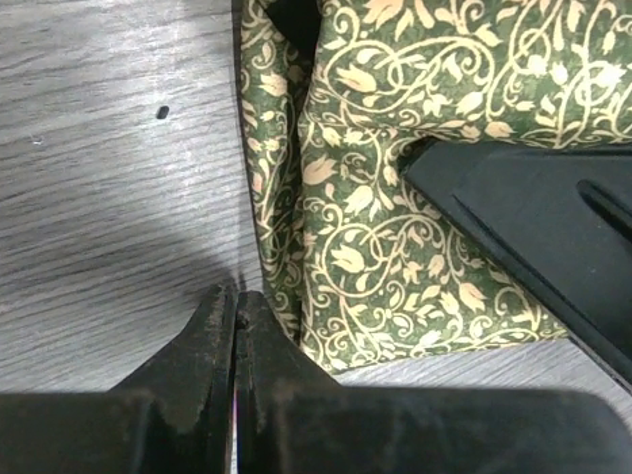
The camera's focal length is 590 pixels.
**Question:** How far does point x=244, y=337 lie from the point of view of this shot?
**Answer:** 4.1 inches

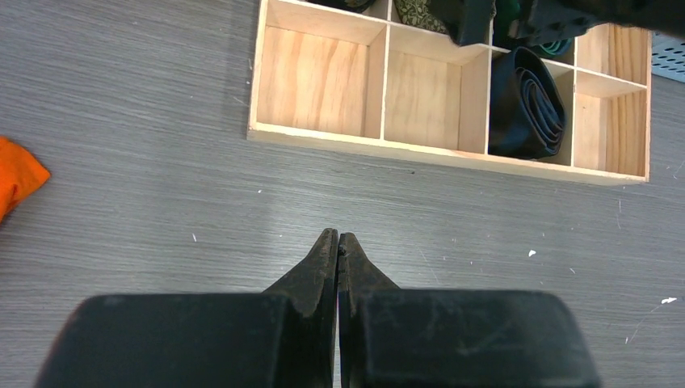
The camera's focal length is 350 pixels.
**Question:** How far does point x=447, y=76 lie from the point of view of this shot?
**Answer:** 14.8 inches

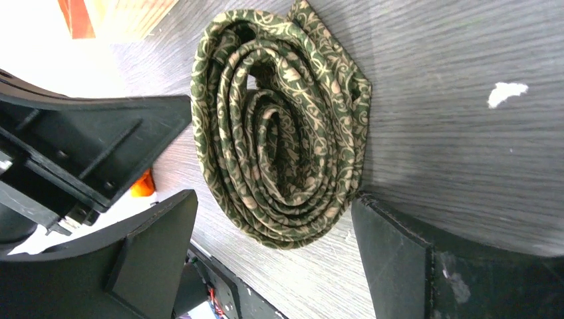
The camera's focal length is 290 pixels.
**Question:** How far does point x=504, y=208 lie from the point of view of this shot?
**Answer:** 3.9 inches

